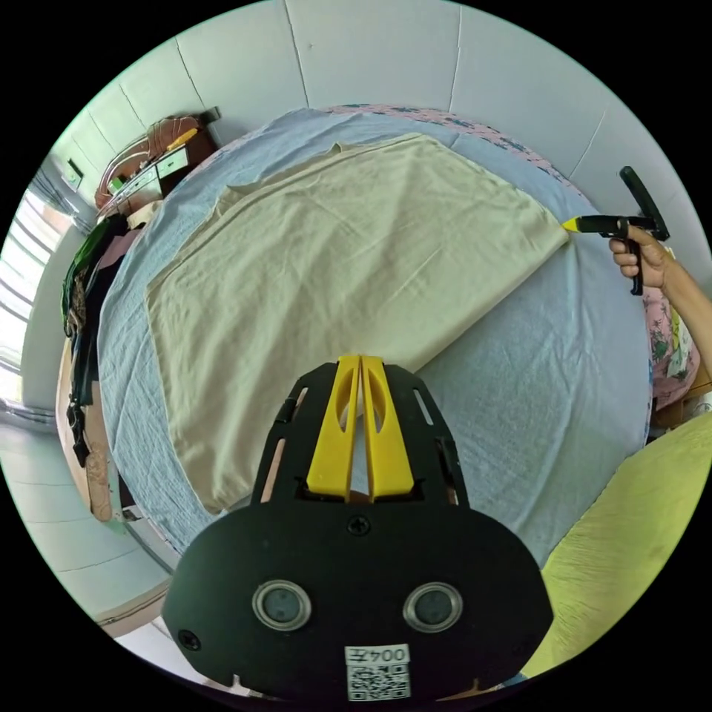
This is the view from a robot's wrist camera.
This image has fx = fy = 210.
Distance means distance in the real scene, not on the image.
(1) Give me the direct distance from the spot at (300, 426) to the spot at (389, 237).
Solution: 29.7 cm.
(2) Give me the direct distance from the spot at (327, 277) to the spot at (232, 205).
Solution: 30.6 cm.
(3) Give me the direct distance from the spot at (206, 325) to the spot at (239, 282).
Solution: 7.9 cm.
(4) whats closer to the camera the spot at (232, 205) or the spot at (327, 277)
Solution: The spot at (327, 277).
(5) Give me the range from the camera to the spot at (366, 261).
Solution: 26.2 cm.
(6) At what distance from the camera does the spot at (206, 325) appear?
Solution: 25.8 cm.
